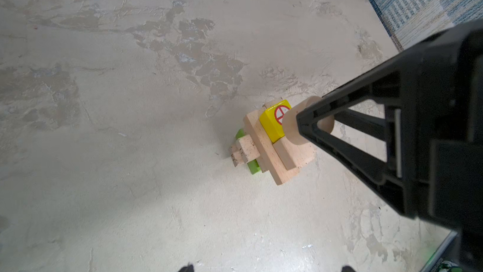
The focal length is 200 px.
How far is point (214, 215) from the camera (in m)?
0.26
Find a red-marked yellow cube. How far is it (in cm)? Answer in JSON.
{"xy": [271, 117], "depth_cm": 19.0}
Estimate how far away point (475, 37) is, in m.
0.07
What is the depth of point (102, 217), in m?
0.22
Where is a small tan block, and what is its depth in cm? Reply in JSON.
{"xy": [244, 143], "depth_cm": 20.9}
